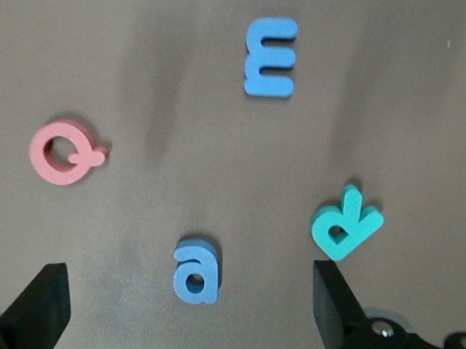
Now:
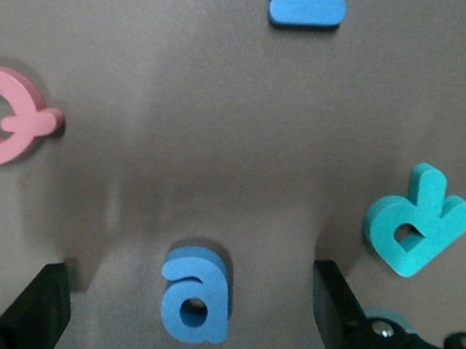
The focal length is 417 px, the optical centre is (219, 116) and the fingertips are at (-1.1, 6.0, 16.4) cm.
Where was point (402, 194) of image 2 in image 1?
[333, 206]
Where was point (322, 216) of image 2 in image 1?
[282, 220]
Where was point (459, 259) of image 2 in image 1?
[371, 249]
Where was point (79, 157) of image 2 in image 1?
[119, 179]
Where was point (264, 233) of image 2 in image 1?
[244, 231]
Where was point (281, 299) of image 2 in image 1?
[255, 275]
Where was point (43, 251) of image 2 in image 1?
[94, 241]
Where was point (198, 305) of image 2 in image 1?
[198, 278]
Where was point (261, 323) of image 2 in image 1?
[242, 291]
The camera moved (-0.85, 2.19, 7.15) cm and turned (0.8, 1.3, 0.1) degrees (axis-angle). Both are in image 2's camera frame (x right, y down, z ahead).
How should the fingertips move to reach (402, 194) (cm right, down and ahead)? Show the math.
In image 1: (333, 206)
Lens distortion: small
Corrected for the turn = (333, 206) rotated by (-0.8, -1.3, -0.1) degrees = (323, 211)
Parallax in x = 323 - 402 = -79 px
Pixels from centre = 323 - 219 = 104 px
Depth = (focal length * move right - pixels from centre * move ahead) / parallax = (417 * (-0.85) - 104 * 7.15) / (-79) = (-354.45 - 743.6) / (-79) = -1098.05 / (-79) = 13.9 cm
Right of the camera = (x - centre x) * depth / focal length = (402 - 219) * 13.9 / 417 = 6.1 cm
Down from the camera = (y - centre y) * depth / focal length = (194 - 116) * 13.9 / 417 = 2.6 cm
Offset = (right, down, depth) - fingertips = (6.1, 2.6, 13.9) - (-1.1, 6.0, 16.4) = (7.2, -3.4, -2.5) cm
Is that point where the fingertips would close? no
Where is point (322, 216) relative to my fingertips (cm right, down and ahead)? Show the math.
In image 1: (282, 220)
Lens distortion: small
Corrected for the turn = (282, 220) rotated by (-0.8, -1.3, -0.1) degrees = (273, 226)
Parallax in x = 273 - 322 = -49 px
Pixels from centre = 273 - 219 = 54 px
Depth = (focal length * move right - pixels from centre * move ahead) / parallax = (417 * (-0.85) - 54 * 7.15) / (-49) = (-354.45 - 386.1) / (-49) = -740.55 / (-49) = 15.1 cm
Right of the camera = (x - centre x) * depth / focal length = (322 - 219) * 15.1 / 417 = 3.7 cm
Down from the camera = (y - centre y) * depth / focal length = (216 - 116) * 15.1 / 417 = 3.6 cm
Offset = (right, down, depth) - fingertips = (3.7, 3.6, 15.1) - (-1.1, 6.0, 16.4) = (4.8, -2.4, -1.3) cm
Is that point where the fingertips would close? no
